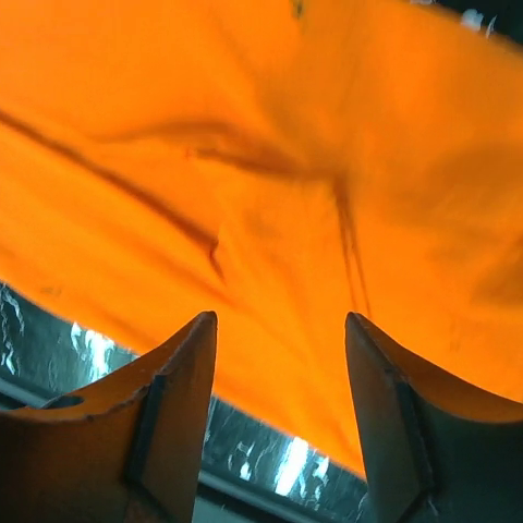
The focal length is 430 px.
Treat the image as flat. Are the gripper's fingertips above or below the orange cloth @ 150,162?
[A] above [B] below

[B]

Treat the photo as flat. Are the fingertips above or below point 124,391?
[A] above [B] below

[A]

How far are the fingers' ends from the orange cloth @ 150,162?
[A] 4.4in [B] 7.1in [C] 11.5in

[A]

